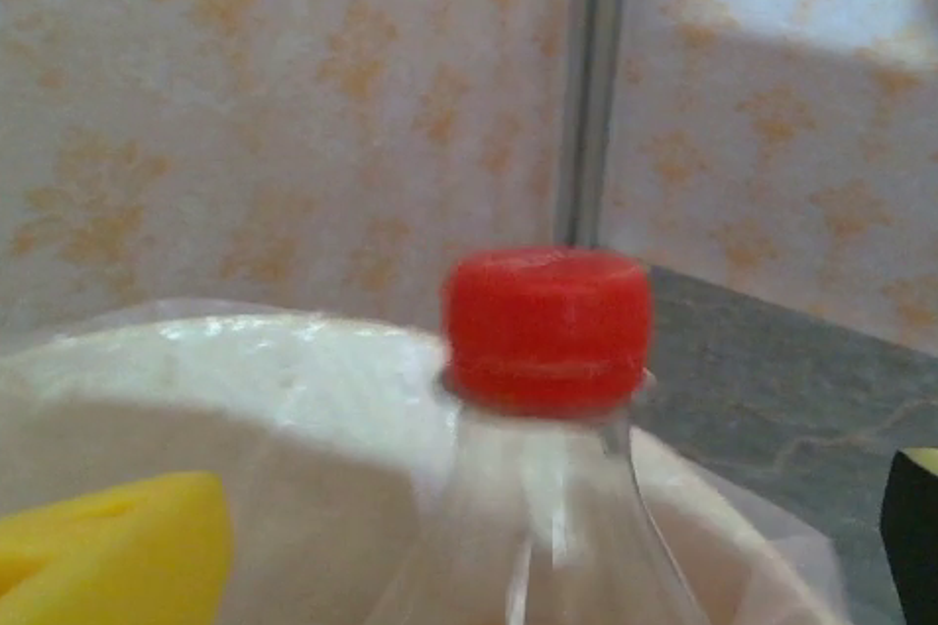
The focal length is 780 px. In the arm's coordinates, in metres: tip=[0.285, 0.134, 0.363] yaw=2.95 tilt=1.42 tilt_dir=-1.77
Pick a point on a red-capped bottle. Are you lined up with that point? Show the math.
Red-capped bottle: at (541, 570)
Spot straight below the gripper: (540, 601)
Error right in the image ~ 0.000 m
Error up in the image ~ 0.003 m
Image right, in the arm's axes = (cos(yaw), sin(yaw)) = (cos(2.95), sin(2.95)) = (-0.982, 0.190)
Image up, in the arm's axes = (-sin(yaw), cos(yaw)) = (-0.190, -0.982)
Move = error right * image right + error up * image up = 0.000 * (-0.982, 0.190) + 0.003 * (-0.190, -0.982) = (-0.001, -0.003) m
Target = tip + move = (0.285, 0.134) + (-0.001, -0.003) = (0.284, 0.131) m
Length of the move = sqrt((-0.001)**2 + (-0.003)**2) = 0.003 m
Lined up (within 0.02 m)? 0.003 < 0.02, so yes
